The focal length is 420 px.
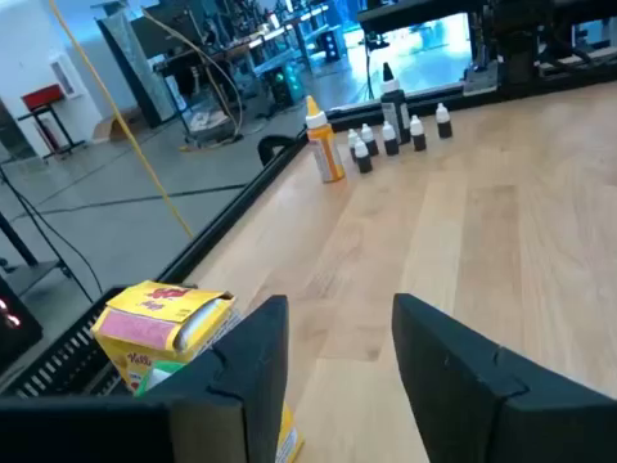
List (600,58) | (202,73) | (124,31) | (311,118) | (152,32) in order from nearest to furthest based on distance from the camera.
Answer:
(311,118)
(600,58)
(152,32)
(202,73)
(124,31)

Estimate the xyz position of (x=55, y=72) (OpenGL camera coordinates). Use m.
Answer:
(-3.261, 2.048, -5.266)

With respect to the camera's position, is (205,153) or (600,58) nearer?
(600,58)

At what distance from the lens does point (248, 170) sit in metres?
3.424

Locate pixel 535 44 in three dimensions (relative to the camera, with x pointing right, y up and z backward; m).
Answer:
(0.339, 0.280, -0.628)

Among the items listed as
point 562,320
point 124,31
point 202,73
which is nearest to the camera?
point 562,320

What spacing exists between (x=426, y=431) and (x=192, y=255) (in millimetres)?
448

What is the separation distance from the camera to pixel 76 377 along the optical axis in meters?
0.352

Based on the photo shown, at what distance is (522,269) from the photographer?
1.087ft

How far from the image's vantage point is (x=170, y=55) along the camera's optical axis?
437.0 cm

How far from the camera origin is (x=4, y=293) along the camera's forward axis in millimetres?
2071

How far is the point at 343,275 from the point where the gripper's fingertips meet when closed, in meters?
0.290

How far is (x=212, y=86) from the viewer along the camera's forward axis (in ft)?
15.065

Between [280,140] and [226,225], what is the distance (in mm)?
254

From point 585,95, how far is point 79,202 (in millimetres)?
4592

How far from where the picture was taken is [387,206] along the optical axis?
0.485 metres

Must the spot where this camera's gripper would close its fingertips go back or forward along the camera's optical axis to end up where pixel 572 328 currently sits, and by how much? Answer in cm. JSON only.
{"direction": "forward", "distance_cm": 16.2}

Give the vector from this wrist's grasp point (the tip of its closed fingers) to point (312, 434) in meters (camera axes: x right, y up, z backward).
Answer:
(-0.005, -0.108, -0.152)

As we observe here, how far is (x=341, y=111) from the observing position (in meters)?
0.821

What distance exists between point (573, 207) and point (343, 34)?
544.1cm

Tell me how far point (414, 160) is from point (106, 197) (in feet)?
13.460

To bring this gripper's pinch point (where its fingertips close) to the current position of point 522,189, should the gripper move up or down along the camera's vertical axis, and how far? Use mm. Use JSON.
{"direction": "up", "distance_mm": 63}

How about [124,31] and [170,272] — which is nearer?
[170,272]

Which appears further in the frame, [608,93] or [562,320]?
[608,93]

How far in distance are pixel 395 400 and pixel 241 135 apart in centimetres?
447.8

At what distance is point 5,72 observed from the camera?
5062 millimetres

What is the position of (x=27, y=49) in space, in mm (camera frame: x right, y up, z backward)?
(-3496, 2262, -5064)
